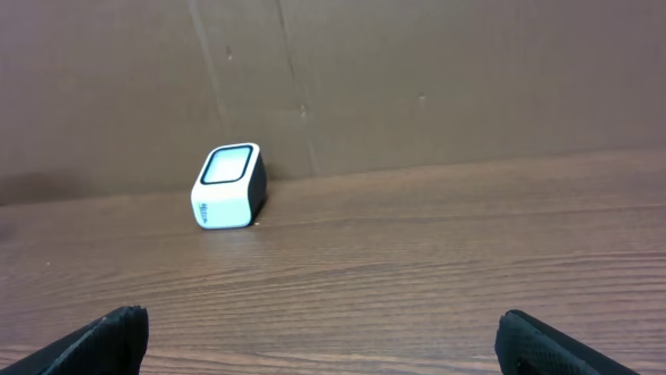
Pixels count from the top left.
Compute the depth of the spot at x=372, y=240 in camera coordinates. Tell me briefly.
I'd estimate 44.9 centimetres.

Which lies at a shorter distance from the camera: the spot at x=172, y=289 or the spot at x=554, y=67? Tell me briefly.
The spot at x=172, y=289 is closest.

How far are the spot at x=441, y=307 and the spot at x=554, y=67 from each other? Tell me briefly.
Approximately 39.7 centimetres.

